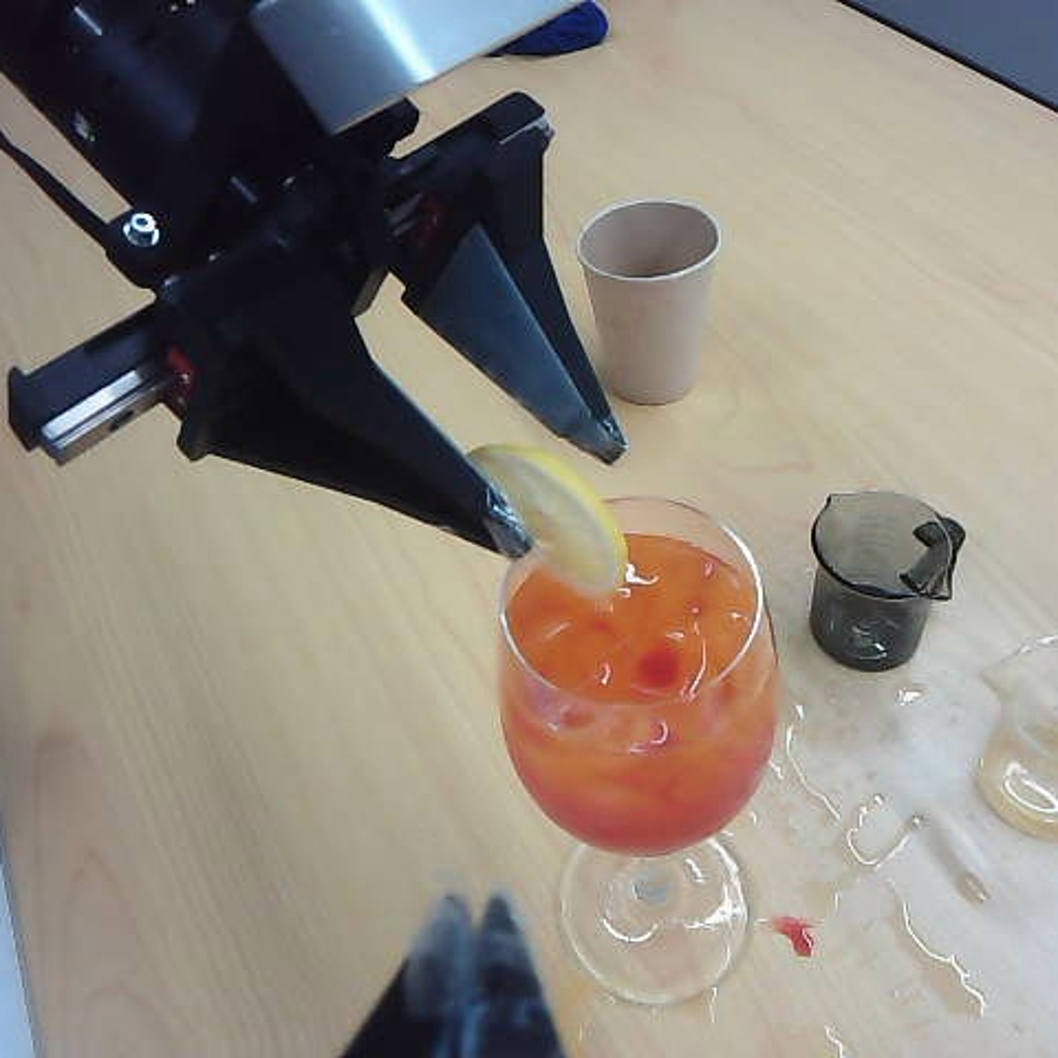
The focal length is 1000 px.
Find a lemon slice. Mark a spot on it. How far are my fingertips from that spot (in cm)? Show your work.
Where the fingertips would meet: at (478, 916), depth ≈ 9.6 cm
Lemon slice: at (567, 516), depth ≈ 24.7 cm
Ahead = object depth - fingertip depth = 24.7 - 9.6 = 15.1 cm
Right of the fingertips ≈ 0.8 cm
Down from the fingertips ≈ -3.9 cm
Total distance = sqrt(ahead^2 + right^2 + down^2) = sqrt(15.1^2 + 0.8^2 + (-3.9)^2) = 15.6 cm
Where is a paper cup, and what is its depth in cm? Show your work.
Location: (644, 252)
Opposite edges: (649, 201), (649, 402)
Size in the image = 402 - 201 = 201 px
Actual size ≈ 10.9 cm
Distance = focal length * actual size / size in the image = 1000 * 10.9 / 201 = 54.2 cm
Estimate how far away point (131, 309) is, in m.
0.689
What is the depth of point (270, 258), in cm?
20.5
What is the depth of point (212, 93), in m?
0.215
